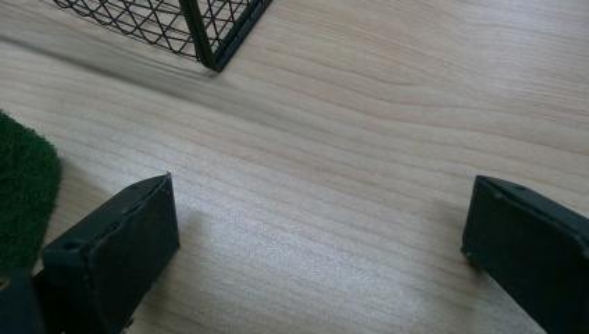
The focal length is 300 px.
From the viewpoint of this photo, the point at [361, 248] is 0.096 m away.
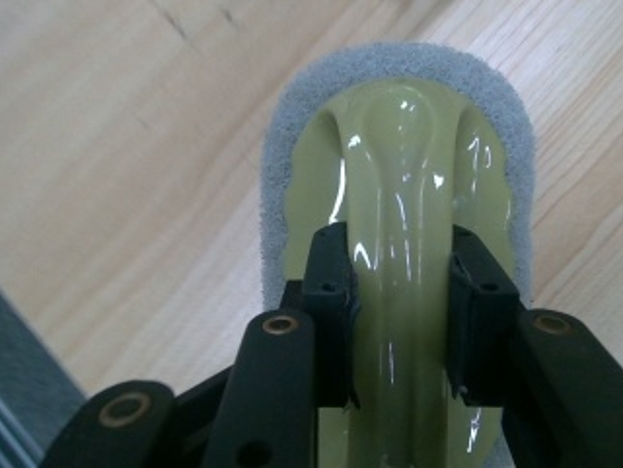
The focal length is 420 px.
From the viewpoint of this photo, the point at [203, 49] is 0.202 m away.
